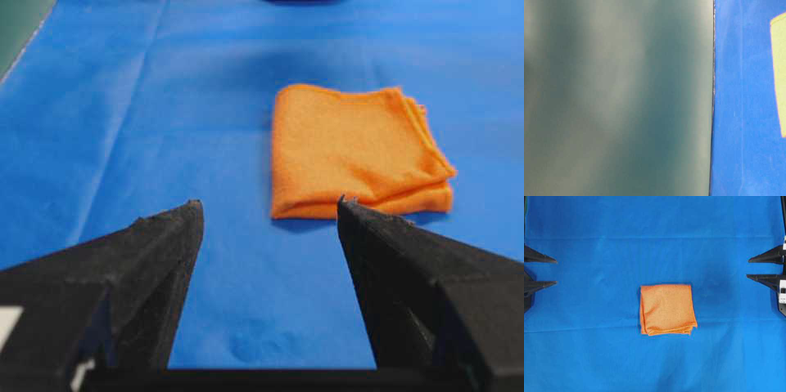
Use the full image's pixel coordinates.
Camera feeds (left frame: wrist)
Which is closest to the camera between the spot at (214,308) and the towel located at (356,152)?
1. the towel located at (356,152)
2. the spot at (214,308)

2

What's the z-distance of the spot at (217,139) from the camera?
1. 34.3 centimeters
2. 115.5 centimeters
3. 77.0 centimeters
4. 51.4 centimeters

4

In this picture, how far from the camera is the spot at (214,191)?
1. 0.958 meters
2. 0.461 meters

2

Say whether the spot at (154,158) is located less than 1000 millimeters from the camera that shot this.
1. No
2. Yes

2

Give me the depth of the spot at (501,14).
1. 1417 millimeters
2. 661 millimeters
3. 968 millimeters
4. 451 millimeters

2

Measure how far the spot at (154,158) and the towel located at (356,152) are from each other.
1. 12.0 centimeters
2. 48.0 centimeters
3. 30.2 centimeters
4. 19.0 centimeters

4

